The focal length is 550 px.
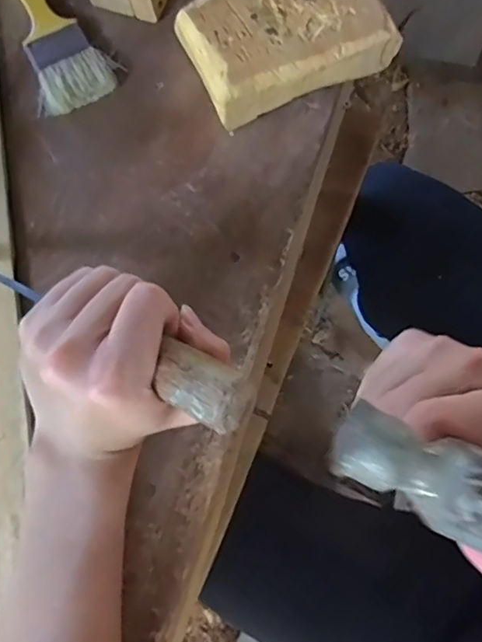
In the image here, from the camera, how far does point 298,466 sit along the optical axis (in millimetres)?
1083

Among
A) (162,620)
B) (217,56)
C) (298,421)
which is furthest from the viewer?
(298,421)

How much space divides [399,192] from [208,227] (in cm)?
27.3

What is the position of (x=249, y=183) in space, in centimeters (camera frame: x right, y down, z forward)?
(0.6, -9.7, 37.9)

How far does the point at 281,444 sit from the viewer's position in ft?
3.557

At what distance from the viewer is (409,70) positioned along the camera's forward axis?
119.3 cm

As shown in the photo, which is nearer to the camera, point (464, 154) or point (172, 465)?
point (172, 465)

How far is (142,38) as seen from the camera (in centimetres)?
41.1

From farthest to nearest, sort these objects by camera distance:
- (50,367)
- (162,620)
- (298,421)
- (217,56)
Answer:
(298,421), (217,56), (162,620), (50,367)

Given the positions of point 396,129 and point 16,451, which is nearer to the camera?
point 16,451

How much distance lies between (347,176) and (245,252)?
16.0 cm

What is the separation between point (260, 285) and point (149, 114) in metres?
0.159

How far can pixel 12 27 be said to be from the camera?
41.7cm

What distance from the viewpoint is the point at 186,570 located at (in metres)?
0.327

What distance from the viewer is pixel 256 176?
14.95 inches

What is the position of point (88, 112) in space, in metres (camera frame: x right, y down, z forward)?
(-0.113, -0.155, 0.399)

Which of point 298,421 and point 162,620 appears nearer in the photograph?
point 162,620

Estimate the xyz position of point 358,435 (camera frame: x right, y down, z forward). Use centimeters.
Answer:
(4.1, 4.0, 19.5)

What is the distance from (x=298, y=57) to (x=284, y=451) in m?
0.848

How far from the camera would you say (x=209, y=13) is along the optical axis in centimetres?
36.2

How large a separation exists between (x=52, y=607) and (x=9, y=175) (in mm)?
275

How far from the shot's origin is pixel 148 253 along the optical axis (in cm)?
37.0

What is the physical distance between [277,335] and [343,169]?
15.8cm
